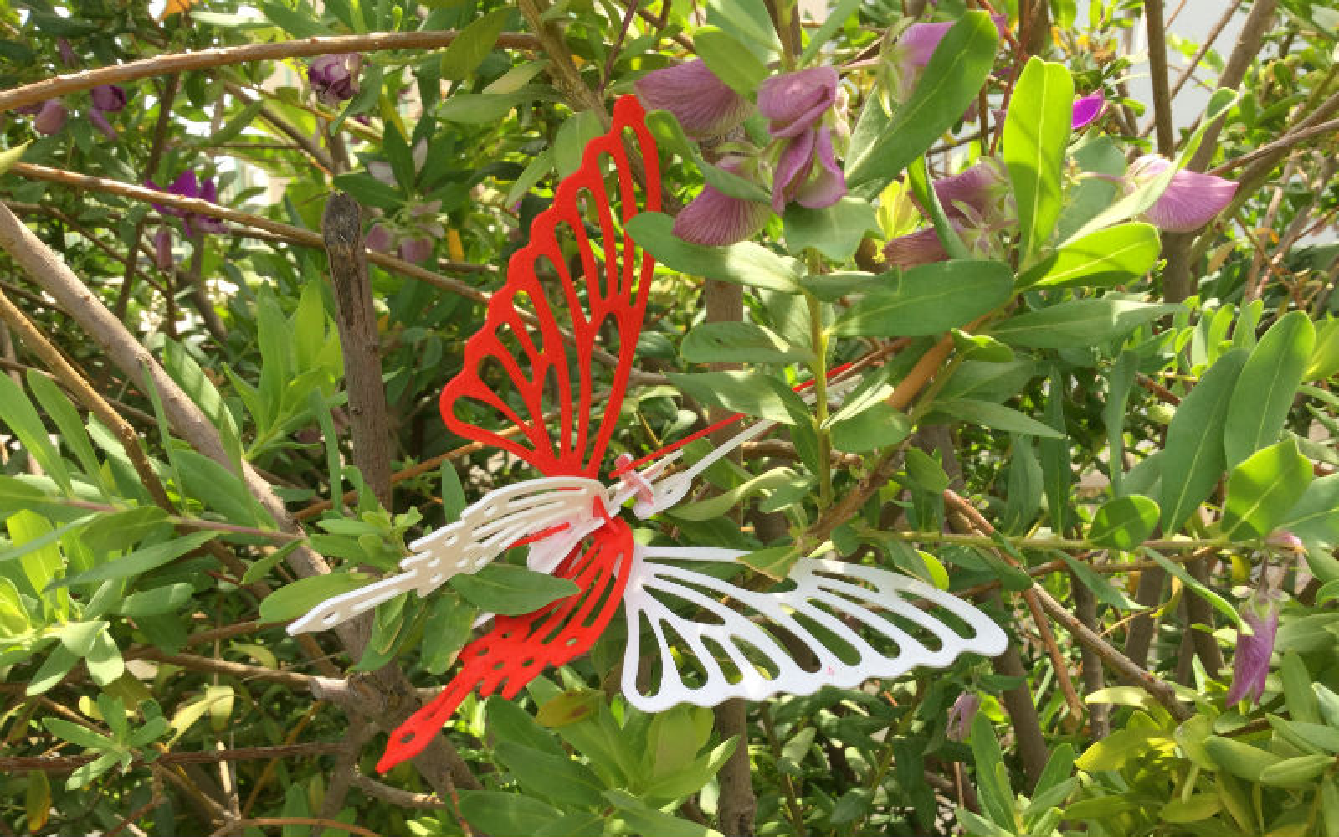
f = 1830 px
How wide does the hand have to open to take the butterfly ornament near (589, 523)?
11.7 cm.
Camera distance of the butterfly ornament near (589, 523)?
35.6 cm.
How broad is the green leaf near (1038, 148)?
1.0 cm.
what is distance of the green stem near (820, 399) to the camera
33.3 cm.
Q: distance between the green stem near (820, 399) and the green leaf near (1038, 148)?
6.0 cm.
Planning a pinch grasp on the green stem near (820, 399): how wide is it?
0.2 cm.
